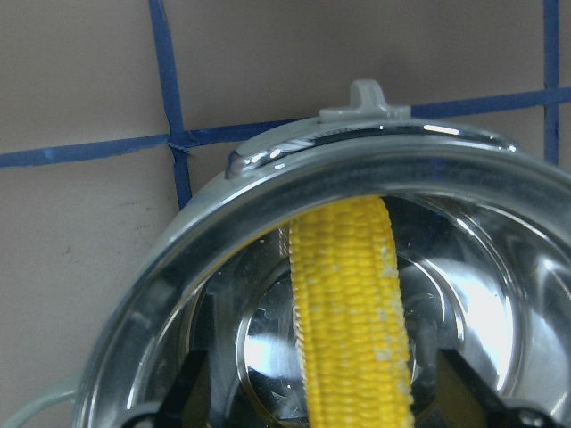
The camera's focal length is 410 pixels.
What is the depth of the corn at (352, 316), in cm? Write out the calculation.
Actual size ≈ 5.0 cm
Endpoints: (296, 324), (402, 310)
Apparent size = √((402 - 296)² + (324 - 310)²) = 107 px
Depth = focal length × actual size / apparent size = 410 × 5.0 / 107 = 19.2 cm
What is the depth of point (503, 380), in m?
0.233
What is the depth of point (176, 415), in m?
0.111
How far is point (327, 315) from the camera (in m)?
0.190
